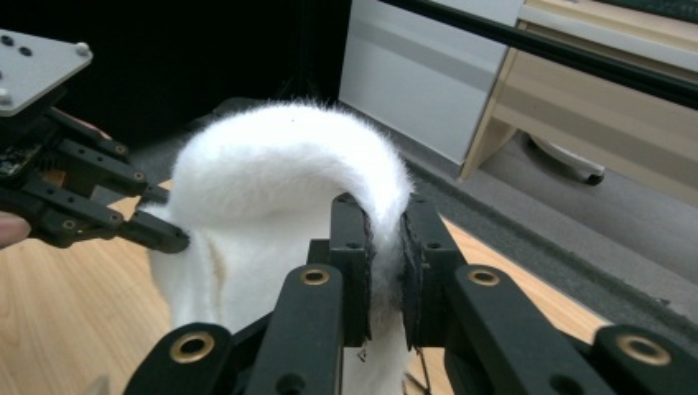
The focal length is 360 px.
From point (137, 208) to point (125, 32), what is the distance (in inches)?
48.43

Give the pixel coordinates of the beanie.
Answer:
(279, 180)

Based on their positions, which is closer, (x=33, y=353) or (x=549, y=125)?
(x=33, y=353)

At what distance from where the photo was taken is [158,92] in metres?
1.38

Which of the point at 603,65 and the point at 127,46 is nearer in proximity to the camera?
the point at 603,65

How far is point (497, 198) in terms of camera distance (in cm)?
151.5

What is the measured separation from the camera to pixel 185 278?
0.23 meters

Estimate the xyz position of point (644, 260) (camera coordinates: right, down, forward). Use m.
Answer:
(1.107, 0.239, 1.327)

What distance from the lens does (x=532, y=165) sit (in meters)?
1.73

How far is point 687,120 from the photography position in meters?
1.00

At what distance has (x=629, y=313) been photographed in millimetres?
1162

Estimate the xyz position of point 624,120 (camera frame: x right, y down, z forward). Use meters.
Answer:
(0.852, -0.235, 1.095)

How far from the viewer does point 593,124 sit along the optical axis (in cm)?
115.7

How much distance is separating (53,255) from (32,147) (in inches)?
11.73

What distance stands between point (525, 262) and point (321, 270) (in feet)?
4.55

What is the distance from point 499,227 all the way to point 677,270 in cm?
63.9

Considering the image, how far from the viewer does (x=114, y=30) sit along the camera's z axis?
1.14 meters
